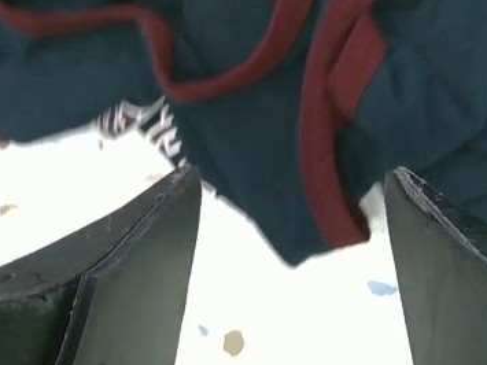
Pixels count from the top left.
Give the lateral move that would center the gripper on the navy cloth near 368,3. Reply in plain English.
The side offset from the fingertips to the navy cloth near 368,3 works out to 3.3 centimeters to the right.
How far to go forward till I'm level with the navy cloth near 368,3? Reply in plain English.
The gripper's remaining advance to be level with the navy cloth near 368,3 is 10.6 centimeters.
